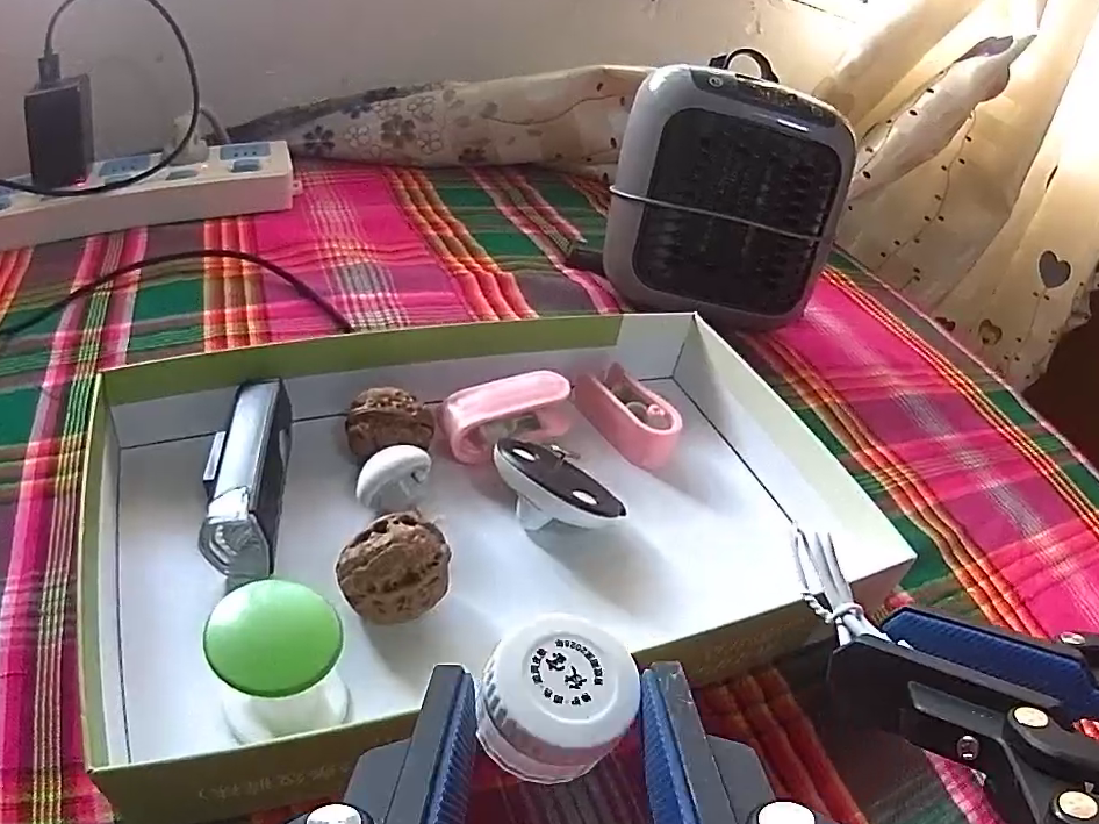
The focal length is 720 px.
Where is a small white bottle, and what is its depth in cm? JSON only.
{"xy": [555, 668], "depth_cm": 12.0}
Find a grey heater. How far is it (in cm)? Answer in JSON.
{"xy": [730, 198], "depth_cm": 32.2}
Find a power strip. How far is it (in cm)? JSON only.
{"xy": [108, 198], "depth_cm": 33.4}
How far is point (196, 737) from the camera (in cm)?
16.1
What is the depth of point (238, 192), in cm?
37.1
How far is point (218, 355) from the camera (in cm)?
22.0
